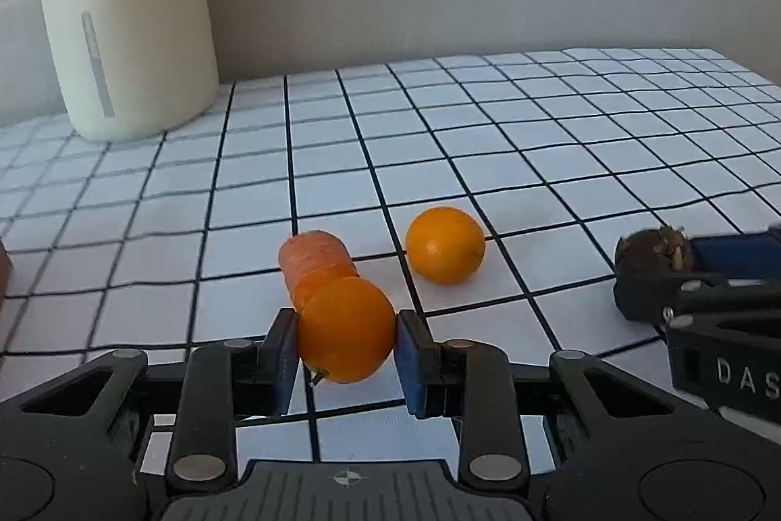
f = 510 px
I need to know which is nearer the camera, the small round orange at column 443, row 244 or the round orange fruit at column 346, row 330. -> The round orange fruit is nearer the lens.
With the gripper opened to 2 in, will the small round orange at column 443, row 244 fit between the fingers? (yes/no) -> yes
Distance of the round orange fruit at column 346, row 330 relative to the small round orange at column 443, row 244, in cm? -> The distance is about 7.3 cm.
